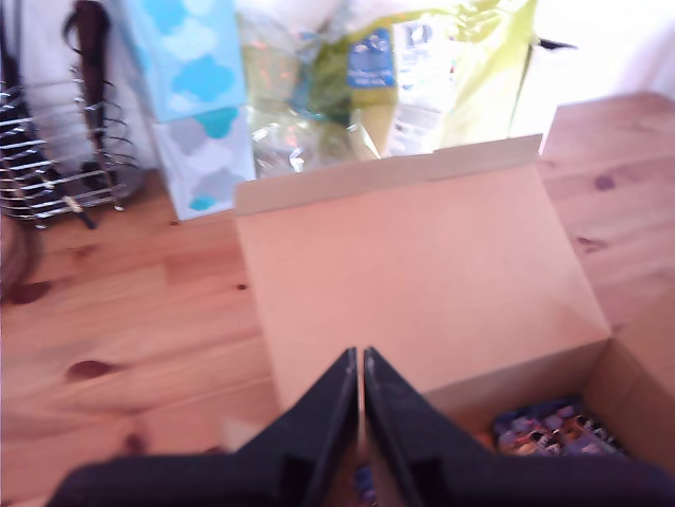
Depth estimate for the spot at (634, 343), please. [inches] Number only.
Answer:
12.2
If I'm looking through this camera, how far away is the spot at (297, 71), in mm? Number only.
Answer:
551
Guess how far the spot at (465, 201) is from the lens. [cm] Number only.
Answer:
34.2
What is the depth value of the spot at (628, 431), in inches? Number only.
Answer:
12.8
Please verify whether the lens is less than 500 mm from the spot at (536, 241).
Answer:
Yes.
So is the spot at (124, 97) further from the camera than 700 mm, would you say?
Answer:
No.
